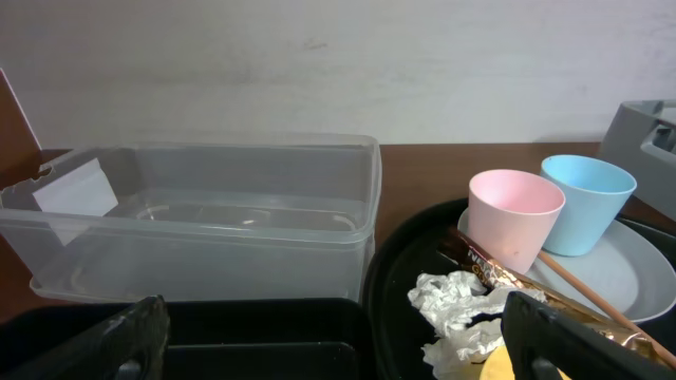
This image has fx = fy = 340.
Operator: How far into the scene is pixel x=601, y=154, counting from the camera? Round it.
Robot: 52 cm
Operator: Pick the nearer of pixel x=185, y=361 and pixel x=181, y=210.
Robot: Pixel x=185, y=361
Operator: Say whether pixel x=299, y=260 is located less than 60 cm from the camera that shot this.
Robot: Yes
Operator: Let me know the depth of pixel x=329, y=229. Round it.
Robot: 40 cm
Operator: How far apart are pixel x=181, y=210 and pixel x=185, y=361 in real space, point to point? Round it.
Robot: 22 cm
